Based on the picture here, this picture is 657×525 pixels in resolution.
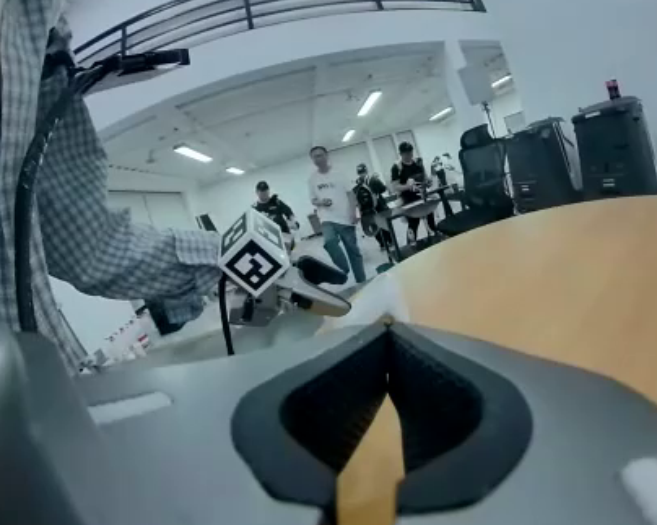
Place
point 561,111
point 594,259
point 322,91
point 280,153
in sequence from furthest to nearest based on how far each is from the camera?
point 280,153 → point 322,91 → point 561,111 → point 594,259

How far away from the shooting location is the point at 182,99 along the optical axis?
208.5cm

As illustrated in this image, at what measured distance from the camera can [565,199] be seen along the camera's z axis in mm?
1548

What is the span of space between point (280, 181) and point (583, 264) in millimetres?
4975

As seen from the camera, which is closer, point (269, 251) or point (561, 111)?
point (269, 251)

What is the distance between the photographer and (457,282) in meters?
0.463

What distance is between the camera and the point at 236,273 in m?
0.305

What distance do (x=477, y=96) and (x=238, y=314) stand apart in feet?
8.034

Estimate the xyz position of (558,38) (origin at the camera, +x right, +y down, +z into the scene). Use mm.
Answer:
(2109, -2094, 1021)

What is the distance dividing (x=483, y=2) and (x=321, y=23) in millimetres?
2151

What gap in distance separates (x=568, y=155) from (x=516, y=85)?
1.134 m

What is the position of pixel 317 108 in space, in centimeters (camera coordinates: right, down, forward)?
(-26.6, -234.3, 336.2)

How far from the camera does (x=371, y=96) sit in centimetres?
306.4

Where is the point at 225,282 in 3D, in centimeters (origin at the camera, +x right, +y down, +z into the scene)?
(-13.7, 2.8, 33.6)

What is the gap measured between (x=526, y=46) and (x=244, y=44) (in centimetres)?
302.3

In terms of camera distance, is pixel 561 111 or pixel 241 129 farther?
pixel 241 129

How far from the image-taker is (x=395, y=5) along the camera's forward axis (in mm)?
1759

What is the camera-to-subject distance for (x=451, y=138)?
393.5cm

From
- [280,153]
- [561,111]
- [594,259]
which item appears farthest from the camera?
[280,153]

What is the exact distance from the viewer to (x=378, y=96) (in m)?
3.137

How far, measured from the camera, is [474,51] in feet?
6.524

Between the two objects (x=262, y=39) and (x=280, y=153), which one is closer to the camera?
(x=262, y=39)

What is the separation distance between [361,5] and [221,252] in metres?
3.137
